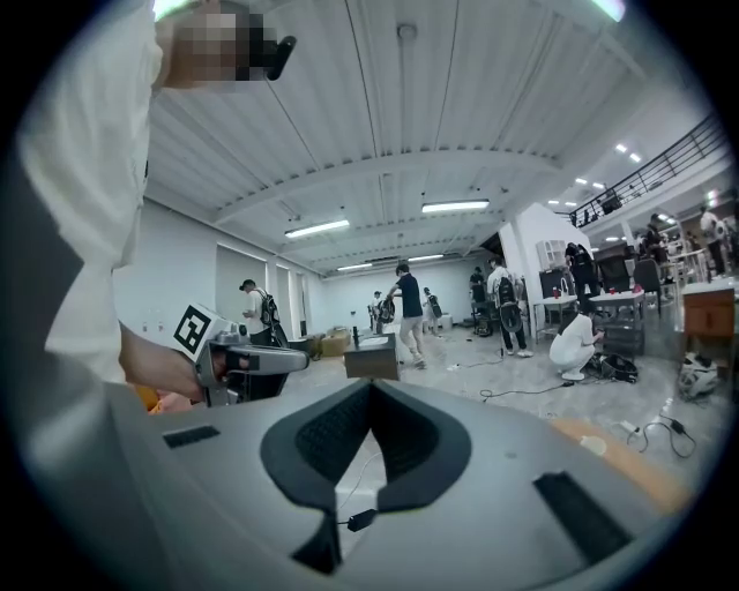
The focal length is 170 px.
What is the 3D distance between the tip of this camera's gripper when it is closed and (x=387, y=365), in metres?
1.602

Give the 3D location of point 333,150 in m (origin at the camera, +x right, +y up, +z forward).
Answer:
(-0.442, 1.665, 1.802)

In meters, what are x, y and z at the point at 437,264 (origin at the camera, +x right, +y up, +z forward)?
(2.114, 0.678, 5.232)

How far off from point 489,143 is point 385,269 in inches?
153.95

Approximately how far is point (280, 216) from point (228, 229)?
1038 mm

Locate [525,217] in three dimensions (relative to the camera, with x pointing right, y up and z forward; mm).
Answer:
(3991, 1760, 3392)

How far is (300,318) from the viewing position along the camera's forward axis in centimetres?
490.1

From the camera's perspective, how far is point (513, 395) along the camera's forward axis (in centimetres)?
143.3

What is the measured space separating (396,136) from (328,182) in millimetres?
1040

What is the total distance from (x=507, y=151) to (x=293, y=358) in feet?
11.139

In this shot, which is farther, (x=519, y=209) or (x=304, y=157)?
(x=519, y=209)

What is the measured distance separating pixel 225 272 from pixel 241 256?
0.600 m

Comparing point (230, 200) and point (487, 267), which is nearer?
point (230, 200)

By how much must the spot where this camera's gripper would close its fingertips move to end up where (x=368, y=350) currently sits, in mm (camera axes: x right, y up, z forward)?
(4, -543, 1470)

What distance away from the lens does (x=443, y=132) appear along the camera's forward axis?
1606 millimetres

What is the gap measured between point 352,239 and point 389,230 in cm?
98.2

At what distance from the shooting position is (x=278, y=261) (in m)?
4.427

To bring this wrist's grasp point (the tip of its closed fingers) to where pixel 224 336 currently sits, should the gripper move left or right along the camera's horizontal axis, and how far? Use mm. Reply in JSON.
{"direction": "left", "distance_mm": 189}

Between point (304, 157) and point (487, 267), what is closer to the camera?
point (304, 157)

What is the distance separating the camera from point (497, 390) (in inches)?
64.53

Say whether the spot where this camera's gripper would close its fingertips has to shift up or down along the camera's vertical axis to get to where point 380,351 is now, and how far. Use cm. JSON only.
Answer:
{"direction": "down", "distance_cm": 54.9}

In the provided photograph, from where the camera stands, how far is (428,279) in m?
5.215

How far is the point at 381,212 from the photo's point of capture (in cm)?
351.4

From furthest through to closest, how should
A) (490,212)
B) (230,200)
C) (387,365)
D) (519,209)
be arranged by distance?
(490,212) > (519,209) > (230,200) > (387,365)

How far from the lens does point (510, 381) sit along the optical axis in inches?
67.92

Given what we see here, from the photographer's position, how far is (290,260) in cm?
478.6

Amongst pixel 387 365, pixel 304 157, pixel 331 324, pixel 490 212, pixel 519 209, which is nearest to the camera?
pixel 387 365
